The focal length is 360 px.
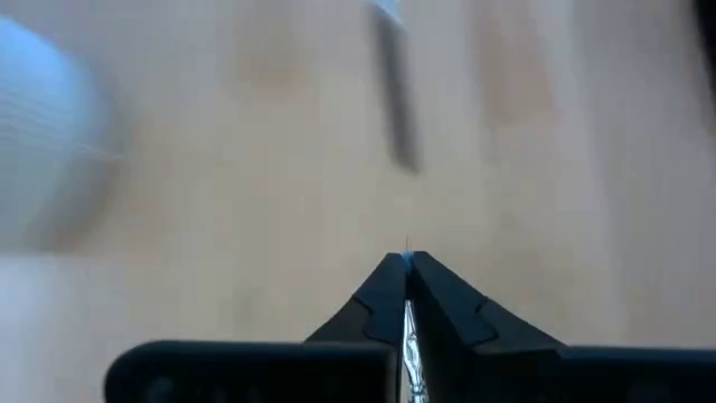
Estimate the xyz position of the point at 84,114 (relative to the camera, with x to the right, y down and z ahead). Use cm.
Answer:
(-18.0, -5.8, 23.4)

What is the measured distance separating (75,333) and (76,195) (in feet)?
0.27

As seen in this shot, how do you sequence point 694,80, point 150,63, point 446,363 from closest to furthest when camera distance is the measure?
point 446,363 → point 694,80 → point 150,63

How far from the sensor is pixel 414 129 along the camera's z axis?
189 mm

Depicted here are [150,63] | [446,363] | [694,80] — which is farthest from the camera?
[150,63]

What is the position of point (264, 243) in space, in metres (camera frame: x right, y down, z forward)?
(-0.052, 0.021, 0.193)

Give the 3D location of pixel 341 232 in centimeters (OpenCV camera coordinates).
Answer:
(-1.0, 1.4, 18.6)

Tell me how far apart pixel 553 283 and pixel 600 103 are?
0.09 m

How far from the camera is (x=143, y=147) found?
0.22m

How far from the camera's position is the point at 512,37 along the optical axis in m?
0.18

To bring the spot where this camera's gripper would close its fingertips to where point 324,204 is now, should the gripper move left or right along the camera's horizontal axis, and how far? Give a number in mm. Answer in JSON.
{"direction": "left", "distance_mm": 29}

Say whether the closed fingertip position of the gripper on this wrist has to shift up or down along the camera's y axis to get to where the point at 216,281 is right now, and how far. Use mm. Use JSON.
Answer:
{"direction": "down", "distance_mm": 23}

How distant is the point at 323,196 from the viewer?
191 millimetres

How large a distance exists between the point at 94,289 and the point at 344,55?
19.9cm

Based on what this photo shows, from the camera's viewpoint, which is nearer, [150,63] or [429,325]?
[429,325]

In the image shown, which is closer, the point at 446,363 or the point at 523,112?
the point at 446,363

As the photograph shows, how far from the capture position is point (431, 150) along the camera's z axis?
0.19 metres

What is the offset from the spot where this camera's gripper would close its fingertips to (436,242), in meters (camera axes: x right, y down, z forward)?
(0.027, 0.000, 0.071)

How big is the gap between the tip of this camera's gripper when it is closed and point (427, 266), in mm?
20

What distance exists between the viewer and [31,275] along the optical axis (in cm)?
22.2

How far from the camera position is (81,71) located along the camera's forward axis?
23.7 cm

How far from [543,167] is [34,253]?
30.0cm

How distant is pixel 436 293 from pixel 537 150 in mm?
133

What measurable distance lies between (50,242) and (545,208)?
286 mm

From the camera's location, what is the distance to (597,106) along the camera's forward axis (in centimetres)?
17.5

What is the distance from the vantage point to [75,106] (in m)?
0.23

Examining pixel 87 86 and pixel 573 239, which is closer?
pixel 573 239
